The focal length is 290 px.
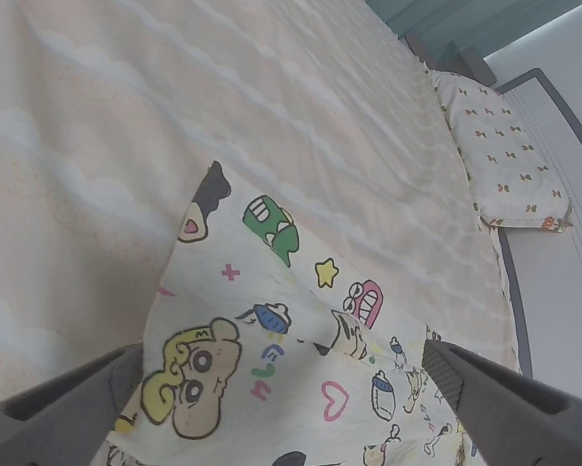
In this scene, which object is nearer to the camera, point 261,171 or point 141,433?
point 141,433

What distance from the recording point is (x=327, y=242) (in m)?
0.230

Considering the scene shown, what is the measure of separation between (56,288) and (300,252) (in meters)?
0.147

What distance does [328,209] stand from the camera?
247mm

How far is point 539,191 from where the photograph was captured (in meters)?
0.709

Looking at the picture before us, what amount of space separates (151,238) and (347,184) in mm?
200

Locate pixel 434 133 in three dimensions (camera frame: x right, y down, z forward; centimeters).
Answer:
(35.7, -23.9, 64.6)

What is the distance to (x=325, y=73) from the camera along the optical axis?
1.117 feet

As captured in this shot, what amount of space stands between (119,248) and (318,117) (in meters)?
0.235

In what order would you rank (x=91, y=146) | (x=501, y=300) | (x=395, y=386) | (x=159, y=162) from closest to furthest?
(x=91, y=146), (x=159, y=162), (x=395, y=386), (x=501, y=300)

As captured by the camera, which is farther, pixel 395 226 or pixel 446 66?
pixel 446 66

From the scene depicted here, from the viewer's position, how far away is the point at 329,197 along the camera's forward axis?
255 millimetres

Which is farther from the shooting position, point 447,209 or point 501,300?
point 501,300

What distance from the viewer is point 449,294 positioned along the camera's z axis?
38.7 centimetres

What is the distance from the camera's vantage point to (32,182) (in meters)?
0.102

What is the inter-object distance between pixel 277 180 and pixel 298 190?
2.1 cm

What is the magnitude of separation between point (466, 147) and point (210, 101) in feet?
2.795

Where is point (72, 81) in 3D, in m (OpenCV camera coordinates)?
(-0.125, -0.084, 0.126)

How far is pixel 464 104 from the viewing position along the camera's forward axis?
0.850 m

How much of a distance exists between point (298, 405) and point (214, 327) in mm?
58

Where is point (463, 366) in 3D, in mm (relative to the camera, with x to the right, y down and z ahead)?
(51, 40, 75)

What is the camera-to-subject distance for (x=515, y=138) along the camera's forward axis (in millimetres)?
836

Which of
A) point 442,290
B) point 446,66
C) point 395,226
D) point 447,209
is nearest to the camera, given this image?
point 395,226
